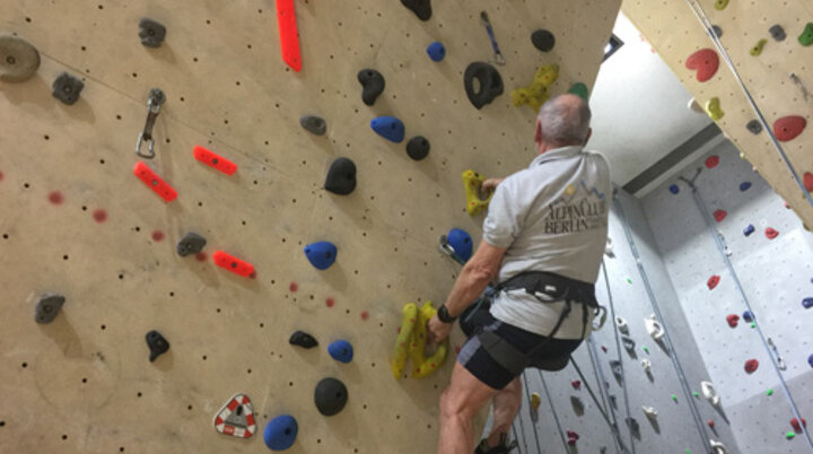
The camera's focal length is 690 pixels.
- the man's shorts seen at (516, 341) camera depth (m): 2.26
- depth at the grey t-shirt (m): 2.24
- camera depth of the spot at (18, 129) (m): 1.90
